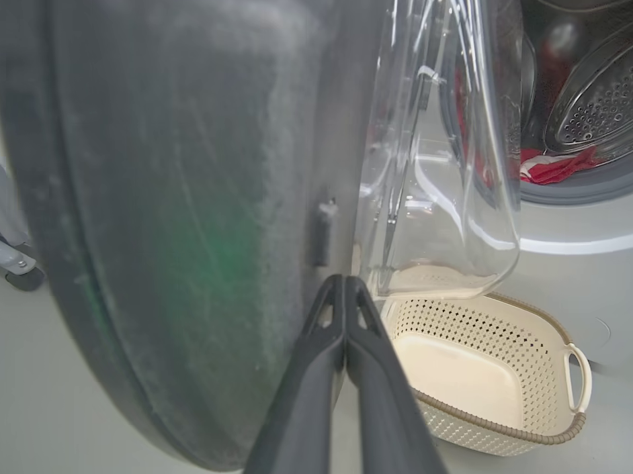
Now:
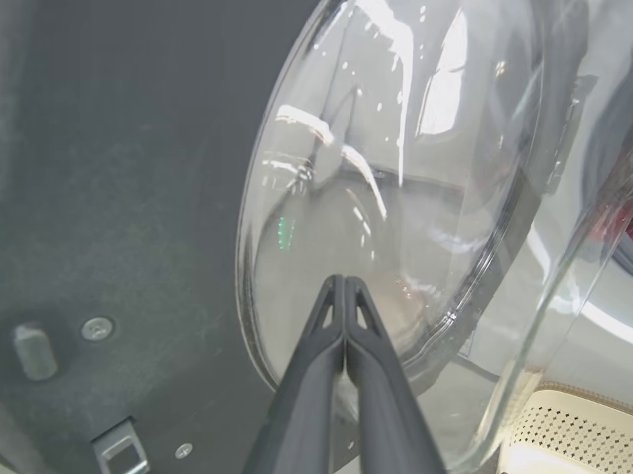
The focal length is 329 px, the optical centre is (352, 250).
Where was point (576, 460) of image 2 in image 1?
[448, 340]
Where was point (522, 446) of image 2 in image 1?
[407, 335]
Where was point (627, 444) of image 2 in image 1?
[485, 321]
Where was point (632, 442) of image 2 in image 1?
[488, 319]
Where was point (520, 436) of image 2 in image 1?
[406, 326]
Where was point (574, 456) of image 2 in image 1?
[448, 337]
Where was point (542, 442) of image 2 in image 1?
[423, 329]
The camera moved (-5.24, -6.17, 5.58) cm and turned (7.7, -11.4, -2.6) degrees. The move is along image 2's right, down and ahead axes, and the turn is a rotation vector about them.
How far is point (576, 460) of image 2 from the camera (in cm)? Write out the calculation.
In image 1: (448, 340)
Lens distortion: too large to triangulate
Depth by eye ≈ 47.5 cm
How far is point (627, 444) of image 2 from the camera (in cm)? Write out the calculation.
In image 1: (485, 321)
Lens distortion: too large to triangulate
Depth by eye ≈ 43.7 cm
